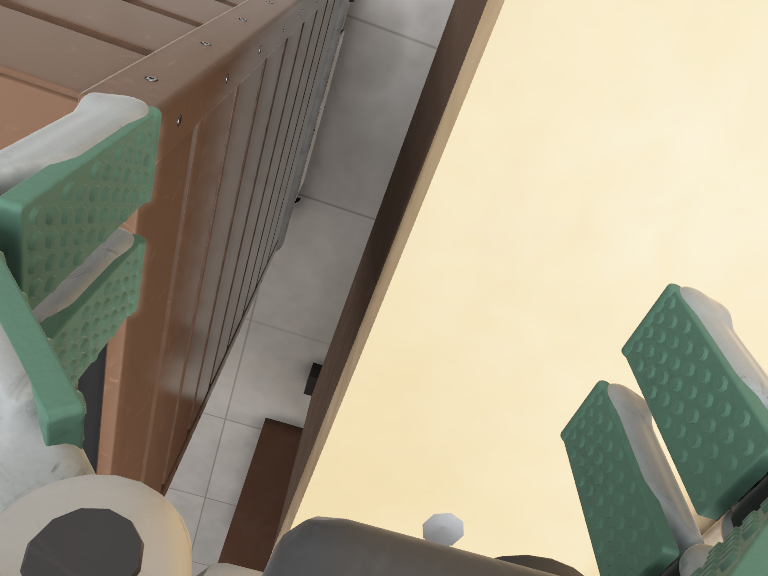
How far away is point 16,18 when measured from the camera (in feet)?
0.94

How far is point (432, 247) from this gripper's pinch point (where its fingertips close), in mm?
145

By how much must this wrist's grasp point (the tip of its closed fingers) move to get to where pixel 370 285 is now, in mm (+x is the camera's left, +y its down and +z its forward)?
(20, -5, 698)

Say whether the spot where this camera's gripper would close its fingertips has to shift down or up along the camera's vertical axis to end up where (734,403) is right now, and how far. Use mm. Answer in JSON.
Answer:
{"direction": "down", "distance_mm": 18}

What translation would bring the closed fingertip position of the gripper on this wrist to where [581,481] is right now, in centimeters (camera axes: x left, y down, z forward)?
(-4.5, 4.3, 0.3)

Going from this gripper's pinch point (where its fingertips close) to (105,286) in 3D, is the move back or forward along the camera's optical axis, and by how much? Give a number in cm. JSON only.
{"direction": "back", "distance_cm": 1.8}

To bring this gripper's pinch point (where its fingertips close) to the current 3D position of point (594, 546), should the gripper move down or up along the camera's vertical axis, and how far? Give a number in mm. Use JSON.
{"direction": "down", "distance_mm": 53}

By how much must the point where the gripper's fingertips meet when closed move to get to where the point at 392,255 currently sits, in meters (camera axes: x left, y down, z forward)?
(-0.003, -0.019, 0.182)

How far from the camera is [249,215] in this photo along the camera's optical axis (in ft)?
2.07

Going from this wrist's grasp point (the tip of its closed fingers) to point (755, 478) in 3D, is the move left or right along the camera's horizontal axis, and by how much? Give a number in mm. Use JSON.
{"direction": "right", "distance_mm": 59}

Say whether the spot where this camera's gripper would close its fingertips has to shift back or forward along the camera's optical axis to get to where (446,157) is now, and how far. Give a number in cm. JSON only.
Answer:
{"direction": "forward", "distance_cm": 11.7}

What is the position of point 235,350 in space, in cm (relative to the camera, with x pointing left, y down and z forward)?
(35.9, 15.1, 144.5)

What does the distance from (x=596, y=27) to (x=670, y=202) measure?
0.08 m

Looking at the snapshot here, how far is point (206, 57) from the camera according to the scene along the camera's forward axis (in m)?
0.32

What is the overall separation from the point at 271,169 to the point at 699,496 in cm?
64.0

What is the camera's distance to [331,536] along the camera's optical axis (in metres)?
0.03

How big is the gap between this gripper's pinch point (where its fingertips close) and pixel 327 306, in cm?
122.3

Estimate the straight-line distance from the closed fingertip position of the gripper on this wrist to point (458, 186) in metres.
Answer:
0.14

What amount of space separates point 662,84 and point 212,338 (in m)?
0.53

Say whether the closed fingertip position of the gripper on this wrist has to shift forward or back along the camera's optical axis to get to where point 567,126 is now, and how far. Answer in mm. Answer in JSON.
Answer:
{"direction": "forward", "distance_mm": 106}
